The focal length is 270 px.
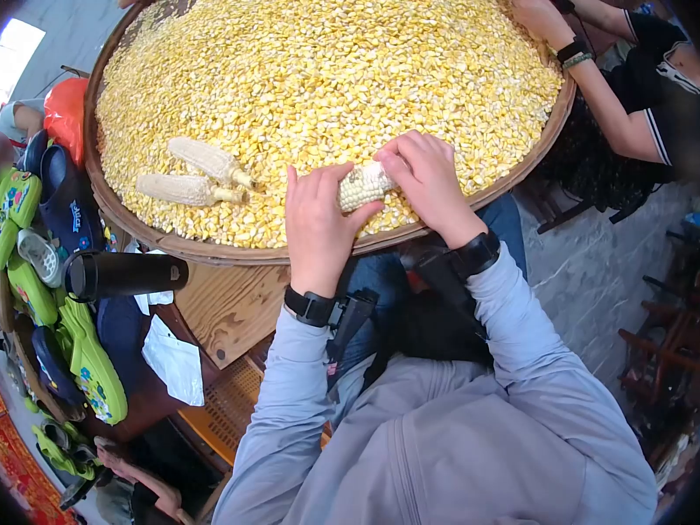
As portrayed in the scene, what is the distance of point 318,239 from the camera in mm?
278

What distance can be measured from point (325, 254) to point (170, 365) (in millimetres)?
463

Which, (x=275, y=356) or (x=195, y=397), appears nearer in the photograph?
(x=275, y=356)

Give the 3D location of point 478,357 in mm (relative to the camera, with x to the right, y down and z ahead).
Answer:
(199, 147, 362)

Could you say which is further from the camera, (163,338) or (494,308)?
(163,338)

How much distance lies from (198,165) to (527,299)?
48.1 centimetres

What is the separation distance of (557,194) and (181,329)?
1.27 meters

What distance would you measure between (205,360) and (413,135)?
528 mm

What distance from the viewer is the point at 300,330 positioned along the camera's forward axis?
287 millimetres

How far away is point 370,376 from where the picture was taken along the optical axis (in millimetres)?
378

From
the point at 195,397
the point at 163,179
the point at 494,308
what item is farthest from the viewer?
the point at 195,397

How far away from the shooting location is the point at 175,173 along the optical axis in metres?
0.37

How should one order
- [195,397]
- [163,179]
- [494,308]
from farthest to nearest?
[195,397] > [163,179] > [494,308]

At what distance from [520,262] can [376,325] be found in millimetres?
336

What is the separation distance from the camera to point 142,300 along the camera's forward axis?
42.5cm

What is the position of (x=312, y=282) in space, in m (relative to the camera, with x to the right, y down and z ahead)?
(-0.040, 0.022, 0.289)

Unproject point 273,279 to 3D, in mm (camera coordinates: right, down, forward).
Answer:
(-125, 28, 426)

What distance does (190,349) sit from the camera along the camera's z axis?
0.44m

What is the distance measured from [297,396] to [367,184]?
0.27 metres

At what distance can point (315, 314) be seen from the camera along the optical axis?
289 millimetres

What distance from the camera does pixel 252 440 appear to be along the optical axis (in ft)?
0.87

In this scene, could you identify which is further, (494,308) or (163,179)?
(163,179)

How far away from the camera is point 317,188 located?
0.915 ft
